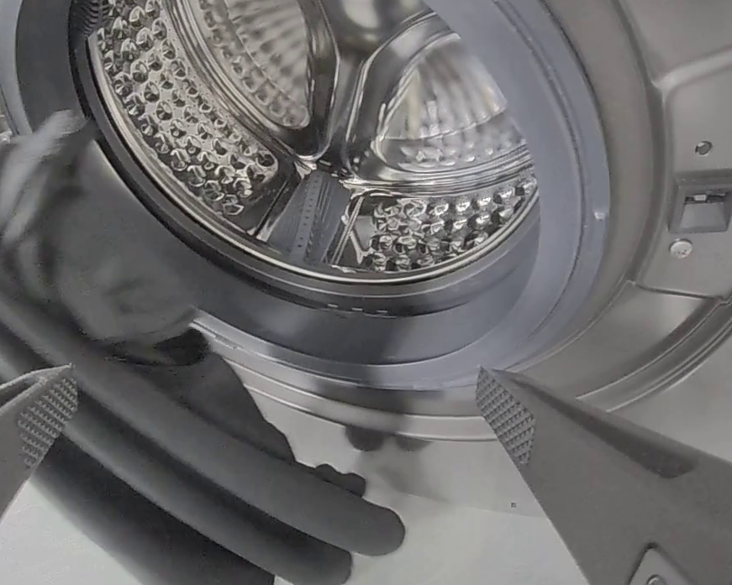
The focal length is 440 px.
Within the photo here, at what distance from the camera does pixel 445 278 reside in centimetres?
31.3

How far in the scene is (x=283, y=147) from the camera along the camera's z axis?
55.0 centimetres

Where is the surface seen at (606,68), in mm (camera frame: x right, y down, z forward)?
(70, -57, 107)

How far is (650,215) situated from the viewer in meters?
0.143

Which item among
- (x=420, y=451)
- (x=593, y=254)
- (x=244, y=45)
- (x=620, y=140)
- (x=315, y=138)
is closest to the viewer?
(x=620, y=140)

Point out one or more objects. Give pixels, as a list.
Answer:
- hanging garment (132,351)

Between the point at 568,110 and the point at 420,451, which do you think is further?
the point at 420,451

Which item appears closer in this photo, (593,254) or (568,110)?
(568,110)

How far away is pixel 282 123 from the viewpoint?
1.725 feet

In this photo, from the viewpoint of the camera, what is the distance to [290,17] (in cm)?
39.7

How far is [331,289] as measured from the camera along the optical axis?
35.9 cm

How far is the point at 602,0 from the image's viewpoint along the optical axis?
0.305 feet

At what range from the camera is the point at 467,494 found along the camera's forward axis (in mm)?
474

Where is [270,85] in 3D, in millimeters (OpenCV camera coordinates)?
(-113, -251, 485)

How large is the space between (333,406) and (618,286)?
25.0 cm

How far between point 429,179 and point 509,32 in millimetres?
429

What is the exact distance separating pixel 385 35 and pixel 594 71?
1.100 feet

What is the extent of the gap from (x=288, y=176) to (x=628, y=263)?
47.2cm
